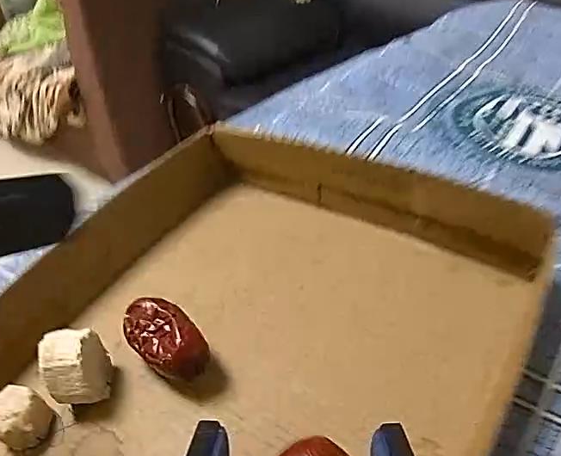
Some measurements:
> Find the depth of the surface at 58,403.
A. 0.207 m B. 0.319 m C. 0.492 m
A
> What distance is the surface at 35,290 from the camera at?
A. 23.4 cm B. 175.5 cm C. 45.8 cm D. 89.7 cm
A
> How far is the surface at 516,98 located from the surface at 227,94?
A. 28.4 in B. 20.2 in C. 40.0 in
C
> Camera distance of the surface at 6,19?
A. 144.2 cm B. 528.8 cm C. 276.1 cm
C
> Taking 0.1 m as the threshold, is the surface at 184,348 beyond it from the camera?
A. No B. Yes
B
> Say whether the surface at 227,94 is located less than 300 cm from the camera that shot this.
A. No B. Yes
B
